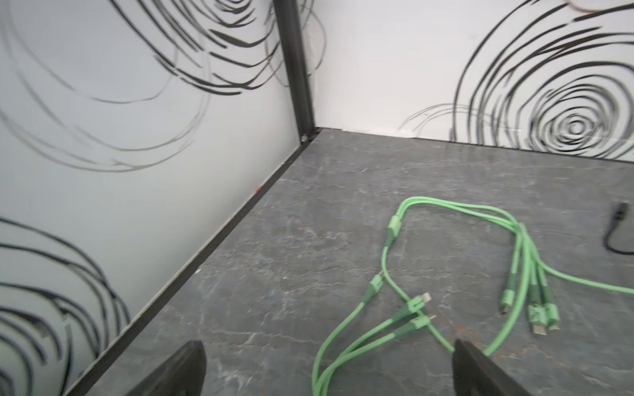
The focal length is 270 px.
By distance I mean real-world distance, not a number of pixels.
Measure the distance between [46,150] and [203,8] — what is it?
22.3 centimetres

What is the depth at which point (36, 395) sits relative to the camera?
24.8cm

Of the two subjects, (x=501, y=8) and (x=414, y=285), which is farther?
(x=501, y=8)

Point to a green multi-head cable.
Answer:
[416,308]

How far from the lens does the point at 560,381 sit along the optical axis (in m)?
0.175

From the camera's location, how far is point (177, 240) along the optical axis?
0.347 meters

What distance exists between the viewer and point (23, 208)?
0.740ft

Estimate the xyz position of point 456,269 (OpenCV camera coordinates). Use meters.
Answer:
(0.134, 0.064, 0.248)

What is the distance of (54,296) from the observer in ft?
0.820

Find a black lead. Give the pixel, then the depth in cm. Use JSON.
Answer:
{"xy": [620, 209], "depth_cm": 26.5}

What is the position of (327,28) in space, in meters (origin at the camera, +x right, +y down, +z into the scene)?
(0.018, -0.276, 0.464)

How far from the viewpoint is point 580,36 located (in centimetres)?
32.2

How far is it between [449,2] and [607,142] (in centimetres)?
29.0

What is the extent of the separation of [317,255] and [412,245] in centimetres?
10.1

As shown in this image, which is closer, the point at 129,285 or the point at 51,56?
the point at 51,56

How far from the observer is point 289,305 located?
0.811 feet

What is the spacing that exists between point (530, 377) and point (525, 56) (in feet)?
1.231

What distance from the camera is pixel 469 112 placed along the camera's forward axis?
16.60 inches

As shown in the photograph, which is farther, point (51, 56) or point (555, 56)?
point (555, 56)
